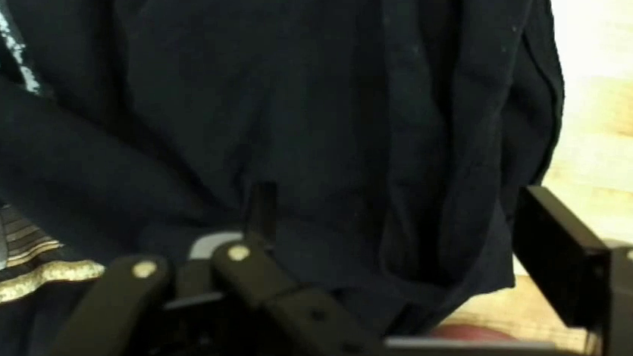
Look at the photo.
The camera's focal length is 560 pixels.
The depth of point x=7, y=21 minus the depth of point x=571, y=223 comes out to 10.7 centimetres.
The depth of point x=41, y=337 minus the depth of point x=558, y=70 comes out to 4.8 centimetres.
The depth of point x=195, y=20 minus the depth of point x=606, y=270 comes out to 11.6 centimetres.
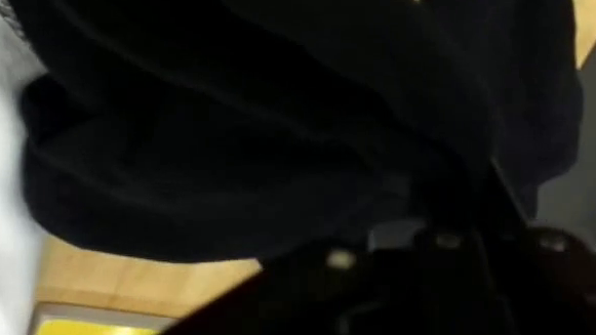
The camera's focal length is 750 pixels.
The depth of point x=55, y=166 minus the depth of point x=349, y=327 comes out to 17.4 centimetres.
The depth of point x=85, y=263 minus the depth of point x=349, y=284 comes out to 24.6 centimetres.
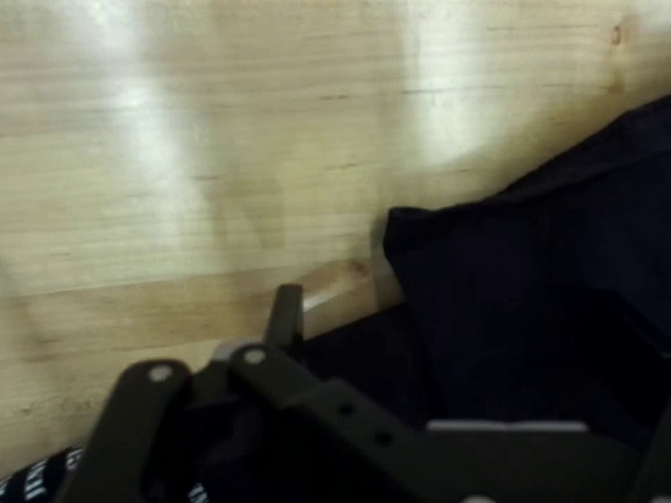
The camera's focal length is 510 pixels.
The depth of point x=240, y=182 minus the depth of point x=269, y=378 comes out to 6.5 centimetres.
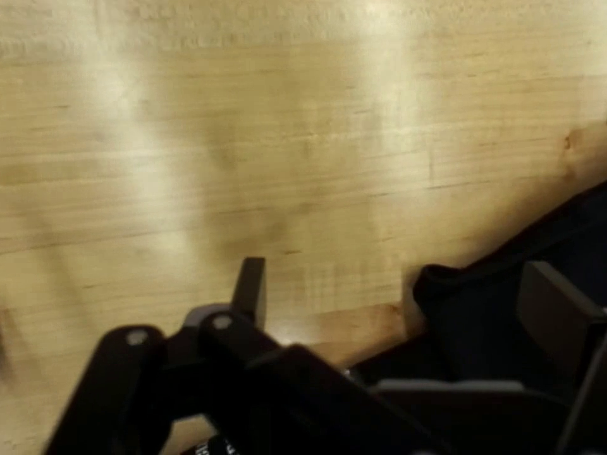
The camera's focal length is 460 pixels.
The depth of point x=485, y=155 minus the depth of point x=108, y=335 comes out to 12.0 centimetres.
